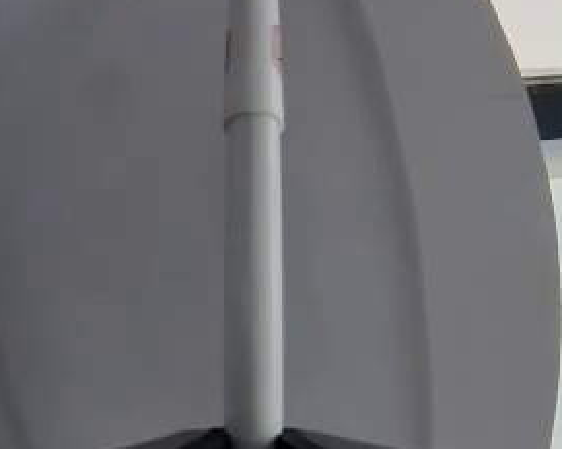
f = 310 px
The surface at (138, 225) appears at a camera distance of 26.7 centimeters.
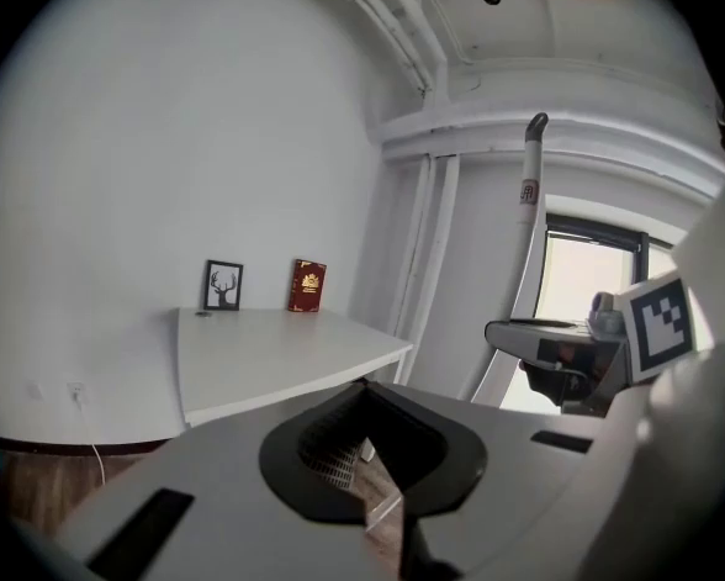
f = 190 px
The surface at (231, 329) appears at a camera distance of 52.9 centimeters.
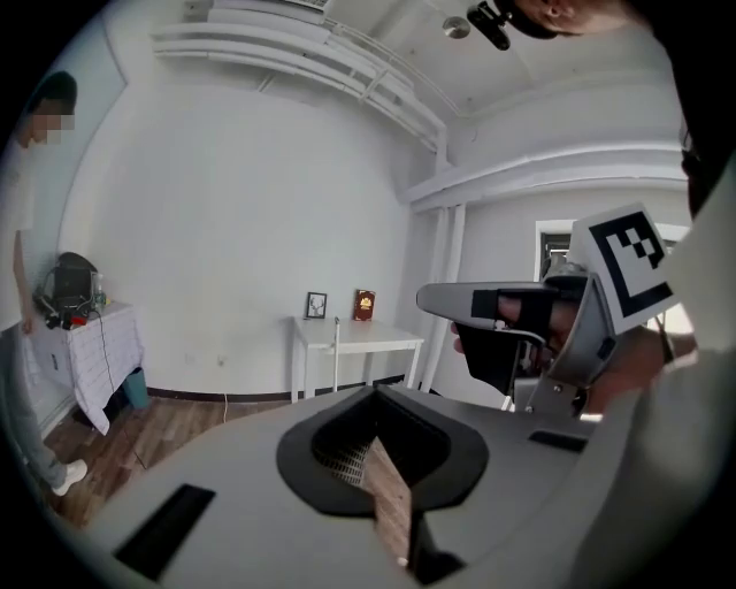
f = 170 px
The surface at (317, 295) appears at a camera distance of 133.6 centimeters.
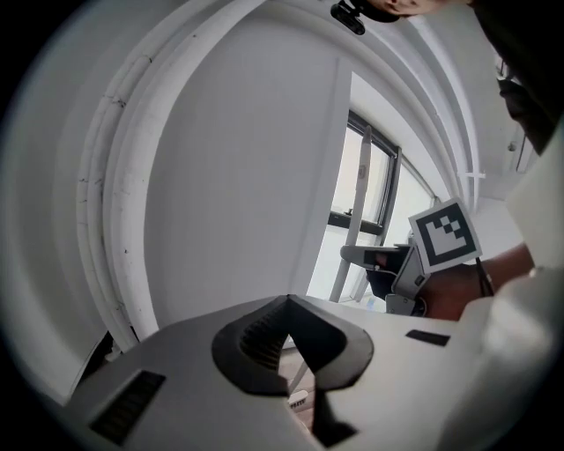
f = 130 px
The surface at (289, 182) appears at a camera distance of 49.7 centimeters.
